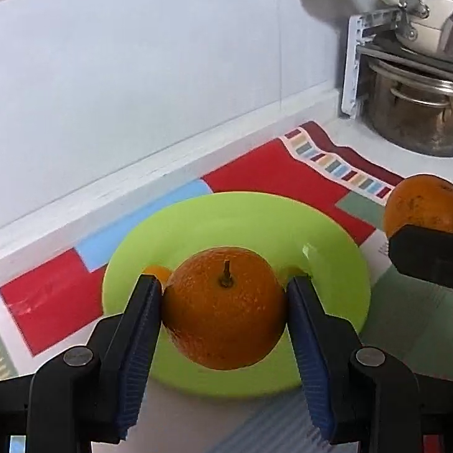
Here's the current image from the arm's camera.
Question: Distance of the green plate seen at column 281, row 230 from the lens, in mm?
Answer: ~350 mm

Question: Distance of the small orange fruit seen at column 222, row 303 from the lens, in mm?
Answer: ~97 mm

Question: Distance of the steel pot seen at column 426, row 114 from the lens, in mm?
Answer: ~436 mm

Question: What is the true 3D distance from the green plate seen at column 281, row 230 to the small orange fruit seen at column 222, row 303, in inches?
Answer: ~10.2 in

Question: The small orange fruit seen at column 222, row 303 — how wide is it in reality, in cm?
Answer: ~3.4 cm

